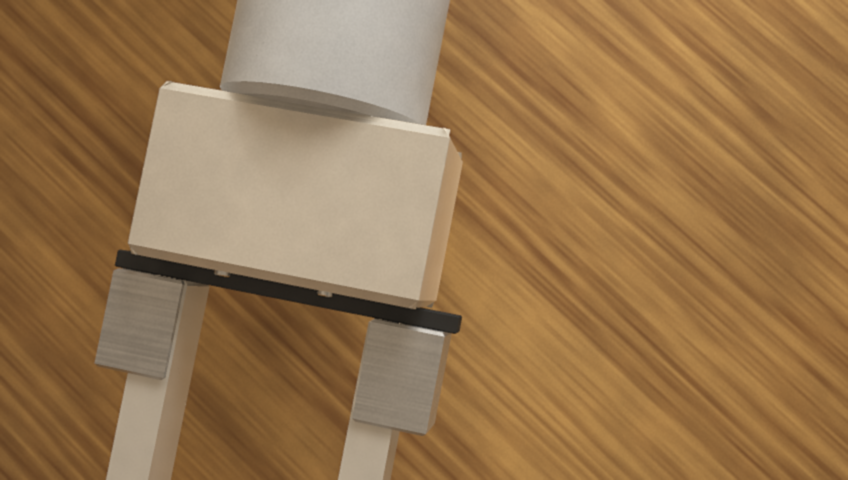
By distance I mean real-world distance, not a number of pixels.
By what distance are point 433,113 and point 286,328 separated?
12.9 centimetres

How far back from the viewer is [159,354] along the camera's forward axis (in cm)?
30.3

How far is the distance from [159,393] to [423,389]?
0.286 feet

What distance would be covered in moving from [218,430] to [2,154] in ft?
0.58

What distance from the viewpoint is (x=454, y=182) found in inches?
12.54

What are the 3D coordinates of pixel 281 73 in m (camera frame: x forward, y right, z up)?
(0.282, -0.043, 0.050)

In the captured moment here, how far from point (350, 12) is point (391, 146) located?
0.04 m

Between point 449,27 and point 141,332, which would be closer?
point 141,332

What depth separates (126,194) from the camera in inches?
18.21

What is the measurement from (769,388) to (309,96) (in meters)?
0.28

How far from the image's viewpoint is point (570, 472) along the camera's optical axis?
44.2 centimetres

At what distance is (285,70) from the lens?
0.28 meters

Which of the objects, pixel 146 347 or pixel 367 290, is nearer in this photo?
pixel 367 290

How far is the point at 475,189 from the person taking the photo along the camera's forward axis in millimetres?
463

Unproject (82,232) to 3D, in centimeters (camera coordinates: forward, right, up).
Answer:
(46.0, -16.8, 0.4)

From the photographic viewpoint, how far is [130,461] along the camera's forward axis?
30.4cm

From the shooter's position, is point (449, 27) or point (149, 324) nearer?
point (149, 324)

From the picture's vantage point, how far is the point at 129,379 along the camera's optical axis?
12.03 inches

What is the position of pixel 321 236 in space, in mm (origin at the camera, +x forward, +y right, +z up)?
(286, -31, 1)

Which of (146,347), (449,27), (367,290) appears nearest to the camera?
(367,290)

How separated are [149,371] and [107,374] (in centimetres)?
16.1

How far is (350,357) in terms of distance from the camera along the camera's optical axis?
1.477 ft

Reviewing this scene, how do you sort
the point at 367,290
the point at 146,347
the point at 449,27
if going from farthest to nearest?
the point at 449,27, the point at 146,347, the point at 367,290
